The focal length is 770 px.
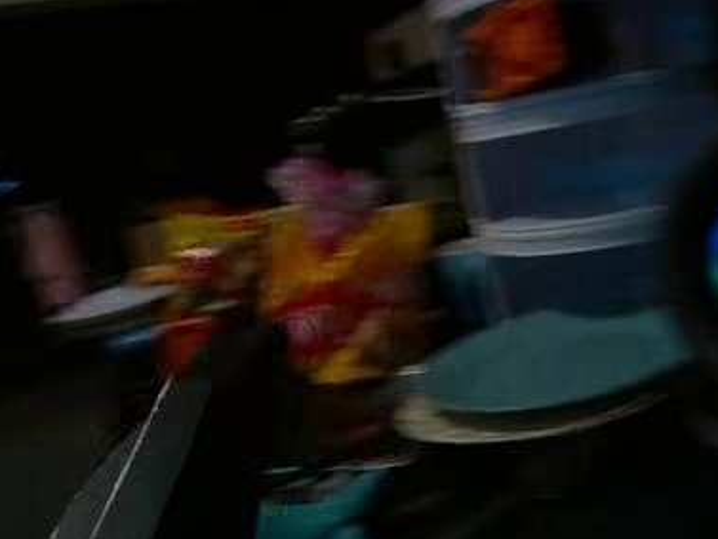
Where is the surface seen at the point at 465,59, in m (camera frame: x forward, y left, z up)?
(0.614, -0.086, 0.170)

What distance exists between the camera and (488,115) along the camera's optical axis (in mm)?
611

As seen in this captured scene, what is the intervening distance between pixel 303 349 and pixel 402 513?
29.1 cm

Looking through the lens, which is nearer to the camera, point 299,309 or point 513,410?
point 513,410

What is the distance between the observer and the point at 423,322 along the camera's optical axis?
72.3cm

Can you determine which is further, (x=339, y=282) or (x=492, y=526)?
(x=339, y=282)

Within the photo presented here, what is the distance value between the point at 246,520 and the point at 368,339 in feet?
1.953

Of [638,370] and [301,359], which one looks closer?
[638,370]

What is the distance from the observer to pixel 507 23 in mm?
571

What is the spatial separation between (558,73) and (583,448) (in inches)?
10.95

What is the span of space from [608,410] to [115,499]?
402 mm

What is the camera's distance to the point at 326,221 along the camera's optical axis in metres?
0.716

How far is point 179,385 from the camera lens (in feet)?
0.269

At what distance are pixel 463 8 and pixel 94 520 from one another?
23.02 inches

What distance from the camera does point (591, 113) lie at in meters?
0.562

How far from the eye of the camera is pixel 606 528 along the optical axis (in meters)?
0.388

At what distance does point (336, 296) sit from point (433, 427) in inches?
9.66

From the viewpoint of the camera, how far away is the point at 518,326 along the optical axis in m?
0.616

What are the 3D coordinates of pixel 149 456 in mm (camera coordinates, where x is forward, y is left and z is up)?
(74, 19, -17)

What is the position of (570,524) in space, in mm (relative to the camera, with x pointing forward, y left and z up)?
(399, -110, -133)

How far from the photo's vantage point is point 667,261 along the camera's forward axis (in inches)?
15.62
